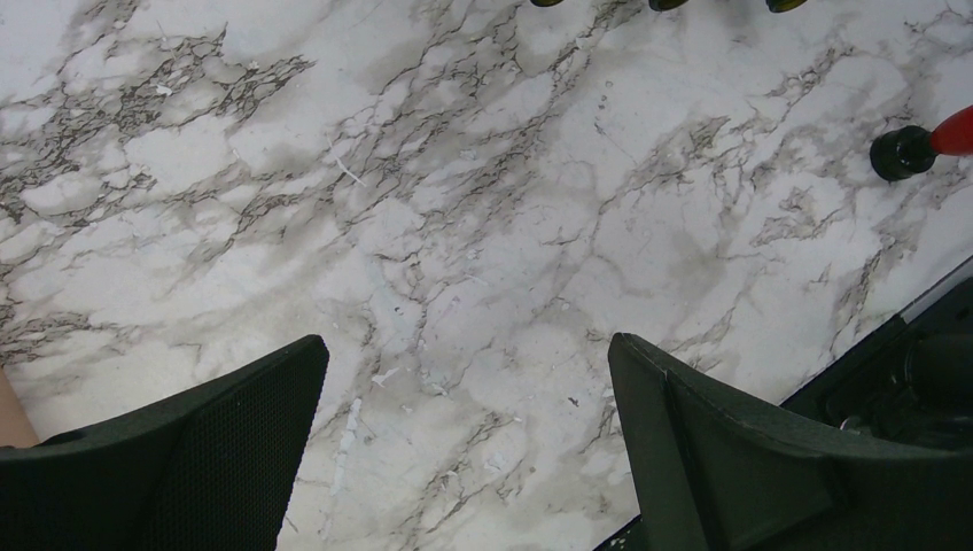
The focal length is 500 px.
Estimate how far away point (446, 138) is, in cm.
33.7
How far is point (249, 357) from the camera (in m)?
0.302
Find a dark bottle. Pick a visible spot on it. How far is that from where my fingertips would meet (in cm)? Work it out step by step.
Where the fingertips would meet: pixel (466, 344), depth ≈ 14.9 cm
Dark bottle: pixel (903, 154), depth ≈ 38.9 cm
Forward = object depth − fingertip depth = 38.9 − 14.9 = 24.0 cm
Right of the fingertips ≈ 33.4 cm
Down from the fingertips ≈ -11.9 cm
Distance = √(forward² + right² + down²) = √(24.0² + 33.4² + (-11.9)²) = 42.8 cm
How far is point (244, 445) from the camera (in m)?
0.098
